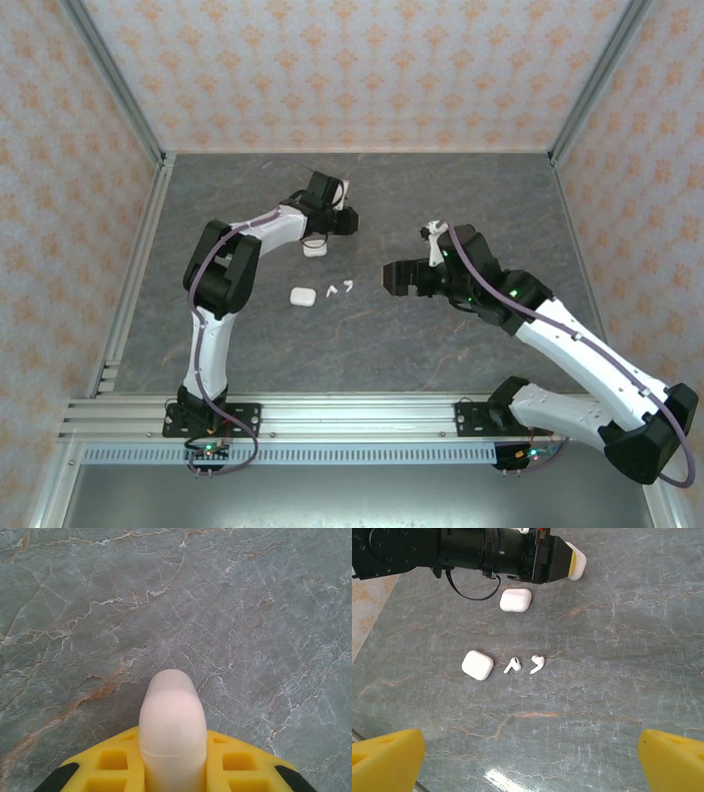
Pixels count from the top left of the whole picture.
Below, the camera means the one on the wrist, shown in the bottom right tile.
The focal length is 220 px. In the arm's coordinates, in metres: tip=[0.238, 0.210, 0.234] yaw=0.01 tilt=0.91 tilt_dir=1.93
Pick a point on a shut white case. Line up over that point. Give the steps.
Shut white case: at (477, 665)
Going straight down, the gripper lands at: (598, 741)
Gap right in the picture: about -0.187 m
Gap up in the picture: about 0.125 m
Picture right, in the arm's axes = (cos(yaw), sin(yaw)) = (cos(0.01), sin(0.01)) = (1.000, 0.010)
Picture up, in the arm's axes = (-sin(yaw), cos(yaw)) = (-0.010, 1.000)
Move = gap right * picture right + gap up * picture up = -0.187 * (1.000, 0.010) + 0.125 * (-0.010, 1.000) = (-0.188, 0.123) m
New position = tip + move = (0.238, 0.210) + (-0.188, 0.123) = (0.050, 0.333) m
Distance to move = sqrt((-0.188)^2 + 0.123^2) = 0.225 m
Lined up before moving (within 0.02 m)? 0.225 >= 0.02, so no
